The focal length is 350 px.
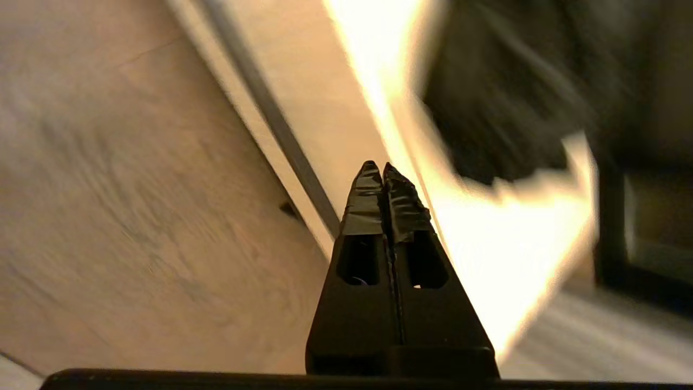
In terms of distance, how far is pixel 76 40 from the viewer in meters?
0.46

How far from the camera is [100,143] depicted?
497mm

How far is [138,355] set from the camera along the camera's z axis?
59.0 cm

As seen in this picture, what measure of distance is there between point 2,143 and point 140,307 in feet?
0.99

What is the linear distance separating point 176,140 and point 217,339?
38.6 cm

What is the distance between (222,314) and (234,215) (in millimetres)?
198

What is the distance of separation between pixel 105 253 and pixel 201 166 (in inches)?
7.64

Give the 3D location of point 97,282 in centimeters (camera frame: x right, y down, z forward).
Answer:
(-38.7, 13.1, 53.1)

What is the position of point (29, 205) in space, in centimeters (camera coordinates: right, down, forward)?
(-43.3, 1.1, 46.6)

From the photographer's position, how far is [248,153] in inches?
24.72

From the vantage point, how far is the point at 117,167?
20.24 inches

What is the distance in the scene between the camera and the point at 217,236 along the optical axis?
0.63m

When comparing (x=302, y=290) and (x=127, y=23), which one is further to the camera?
(x=302, y=290)

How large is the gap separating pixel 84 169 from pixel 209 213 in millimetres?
191

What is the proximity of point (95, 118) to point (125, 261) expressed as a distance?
0.727 feet

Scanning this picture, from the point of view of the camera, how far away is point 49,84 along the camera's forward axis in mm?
451

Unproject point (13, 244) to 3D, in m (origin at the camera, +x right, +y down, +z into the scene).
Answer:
(-0.453, 0.064, 0.465)

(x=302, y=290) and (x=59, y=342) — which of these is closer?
(x=59, y=342)

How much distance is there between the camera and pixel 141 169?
21.00 inches

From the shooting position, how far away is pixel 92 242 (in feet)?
1.70
